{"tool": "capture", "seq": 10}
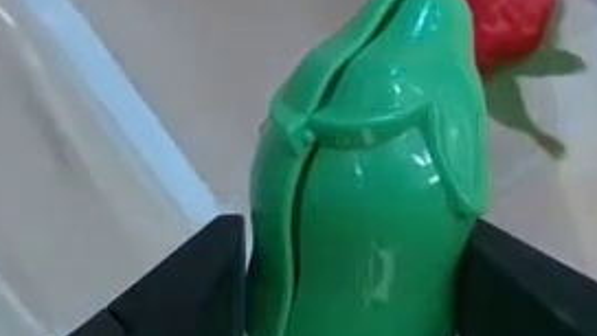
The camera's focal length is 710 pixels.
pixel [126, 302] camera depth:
0.075 m
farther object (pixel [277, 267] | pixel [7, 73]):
Pixel [7, 73]
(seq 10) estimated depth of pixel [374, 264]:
0.092 m
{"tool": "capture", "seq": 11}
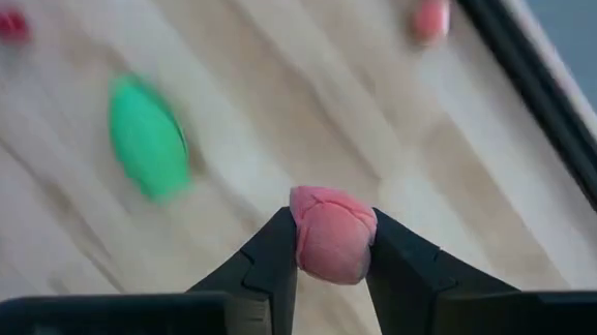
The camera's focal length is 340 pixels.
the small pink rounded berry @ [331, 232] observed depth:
0.092 m
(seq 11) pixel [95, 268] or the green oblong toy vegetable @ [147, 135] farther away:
Pixel [95, 268]
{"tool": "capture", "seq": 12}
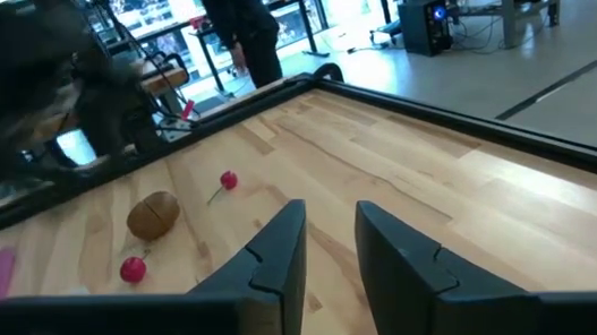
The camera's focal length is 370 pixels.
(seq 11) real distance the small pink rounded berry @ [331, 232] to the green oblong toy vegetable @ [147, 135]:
0.188 m
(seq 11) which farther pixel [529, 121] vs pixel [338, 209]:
Pixel [529, 121]
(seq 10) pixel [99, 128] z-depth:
0.229 m
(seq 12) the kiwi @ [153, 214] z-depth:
0.464 m
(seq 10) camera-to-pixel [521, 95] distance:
0.203 m
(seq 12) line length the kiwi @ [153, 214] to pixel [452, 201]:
0.349 m
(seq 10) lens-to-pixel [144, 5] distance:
0.206 m
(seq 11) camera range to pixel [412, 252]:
0.074 m
